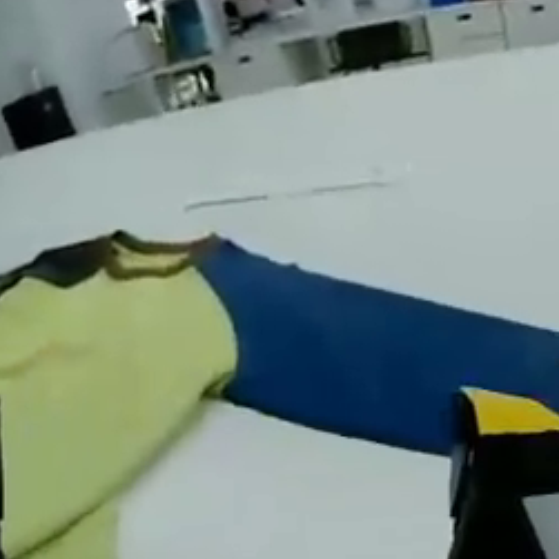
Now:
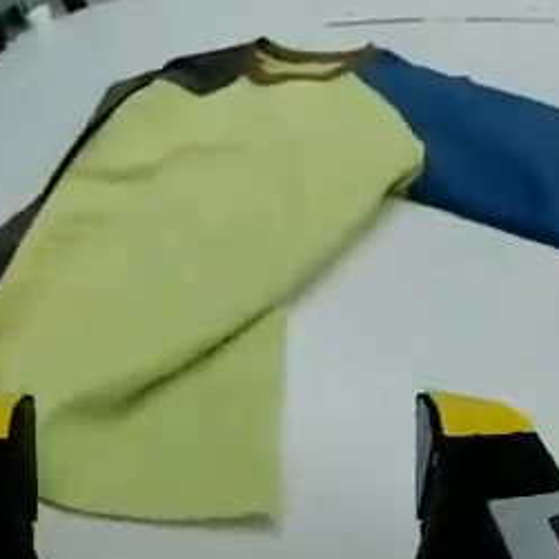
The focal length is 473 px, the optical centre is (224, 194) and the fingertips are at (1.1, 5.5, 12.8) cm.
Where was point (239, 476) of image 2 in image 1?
out of view
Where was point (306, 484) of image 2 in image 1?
out of view
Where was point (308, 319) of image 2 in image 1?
[137, 508]
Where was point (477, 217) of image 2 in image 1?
[281, 414]
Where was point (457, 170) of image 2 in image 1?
[267, 369]
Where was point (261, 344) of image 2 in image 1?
[97, 528]
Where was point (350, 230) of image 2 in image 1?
[173, 428]
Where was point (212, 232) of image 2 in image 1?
[65, 430]
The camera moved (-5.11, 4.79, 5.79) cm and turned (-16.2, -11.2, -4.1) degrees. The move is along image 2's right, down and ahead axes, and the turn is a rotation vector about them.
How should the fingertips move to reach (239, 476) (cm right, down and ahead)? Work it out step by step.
Match in image 1: out of view, so can't triangulate
Estimated depth ≈ 15.5 cm
Right of the camera ≈ 0.6 cm
Down from the camera ≈ 10.6 cm
Offset = (right, down, depth) - fingertips = (0.6, 10.6, 15.5) - (1.1, 5.5, 12.8) = (-0.5, 5.1, 2.7) cm
Between the fingers? no
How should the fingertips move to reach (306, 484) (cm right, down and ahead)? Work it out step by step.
Match in image 1: out of view, so can't triangulate
Estimated depth ≈ 14.7 cm
Right of the camera ≈ 3.0 cm
Down from the camera ≈ 10.6 cm
Offset = (right, down, depth) - fingertips = (3.0, 10.6, 14.7) - (1.1, 5.5, 12.8) = (1.9, 5.1, 1.9) cm
Between the fingers? no
